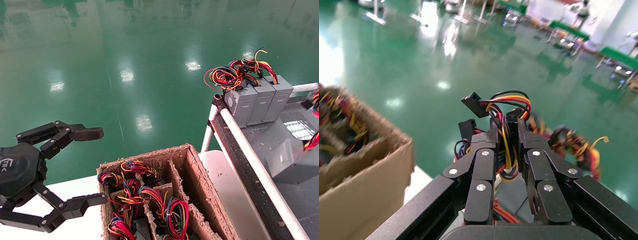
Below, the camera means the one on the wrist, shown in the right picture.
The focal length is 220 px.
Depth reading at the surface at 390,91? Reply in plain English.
It's 2.15 meters away.
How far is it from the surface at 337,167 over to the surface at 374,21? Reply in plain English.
~3.71 meters
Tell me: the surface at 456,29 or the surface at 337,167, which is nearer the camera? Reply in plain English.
It's the surface at 337,167.
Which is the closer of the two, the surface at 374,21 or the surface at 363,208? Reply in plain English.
Should be the surface at 363,208.
